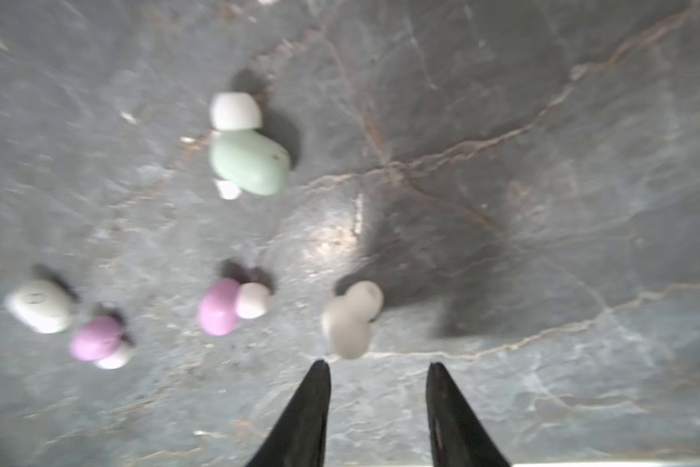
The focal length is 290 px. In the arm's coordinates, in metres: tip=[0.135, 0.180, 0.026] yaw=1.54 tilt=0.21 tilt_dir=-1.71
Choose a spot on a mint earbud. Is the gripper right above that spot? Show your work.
Mint earbud: at (249, 164)
Going straight down, the gripper lands at: (386, 329)
Error right in the picture ≈ -0.035 m
Error up in the picture ≈ 0.064 m
Picture right, in the arm's axes = (cos(yaw), sin(yaw)) = (cos(1.54), sin(1.54)) = (0.031, 1.000)
Picture up, in the arm's axes = (-sin(yaw), cos(yaw)) = (-1.000, 0.031)
Move = error right × picture right + error up × picture up = -0.035 × (0.031, 1.000) + 0.064 × (-1.000, 0.031) = (-0.065, -0.033) m
Goal = tip + move = (0.135, 0.180) + (-0.065, -0.033) = (0.070, 0.147) m
Length of the move = √((-0.065)² + (-0.033)²) = 0.073 m
Lined up (within 0.02 m)? 0.073 ≥ 0.02, so no
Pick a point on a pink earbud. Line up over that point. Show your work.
Pink earbud: at (220, 307)
Going straight down, the gripper lands at: (386, 329)
Error right in the picture ≈ -0.058 m
Error up in the picture ≈ 0.012 m
Picture right, in the arm's axes = (cos(yaw), sin(yaw)) = (cos(1.54), sin(1.54)) = (0.031, 1.000)
Picture up, in the arm's axes = (-sin(yaw), cos(yaw)) = (-1.000, 0.031)
Move = error right × picture right + error up × picture up = -0.058 × (0.031, 1.000) + 0.012 × (-1.000, 0.031) = (-0.014, -0.058) m
Goal = tip + move = (0.135, 0.180) + (-0.014, -0.058) = (0.121, 0.122) m
Length of the move = √((-0.014)² + (-0.058)²) = 0.060 m
Already lined up (within 0.02 m)? 0.060 ≥ 0.02, so no
